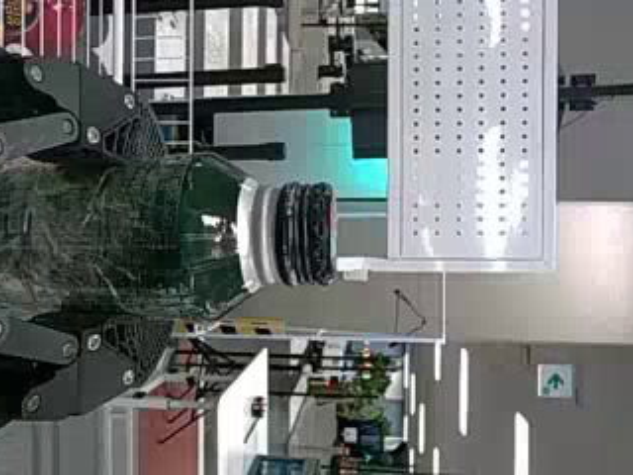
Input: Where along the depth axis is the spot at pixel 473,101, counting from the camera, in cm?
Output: Maybe 49.9 cm.
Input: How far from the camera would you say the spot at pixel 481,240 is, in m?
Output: It's roughly 0.502 m from the lens.
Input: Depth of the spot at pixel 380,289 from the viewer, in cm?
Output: That's 215.2 cm.
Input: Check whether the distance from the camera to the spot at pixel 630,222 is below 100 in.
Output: yes
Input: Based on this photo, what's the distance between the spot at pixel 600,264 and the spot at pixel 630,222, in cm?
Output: It's about 24.2 cm.
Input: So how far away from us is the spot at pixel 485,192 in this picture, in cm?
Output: Depth: 50.0 cm.
